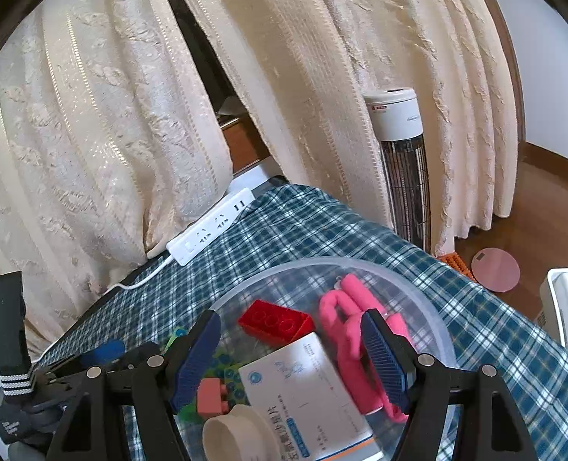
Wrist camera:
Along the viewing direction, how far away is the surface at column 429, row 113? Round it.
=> 53 cm.
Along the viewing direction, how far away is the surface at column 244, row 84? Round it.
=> 39 cm.
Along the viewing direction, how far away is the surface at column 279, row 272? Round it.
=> 23 cm.
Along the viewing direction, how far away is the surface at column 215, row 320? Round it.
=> 10 cm.
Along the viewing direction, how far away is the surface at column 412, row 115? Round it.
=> 38 cm.
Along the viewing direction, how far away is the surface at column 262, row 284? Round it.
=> 23 cm.
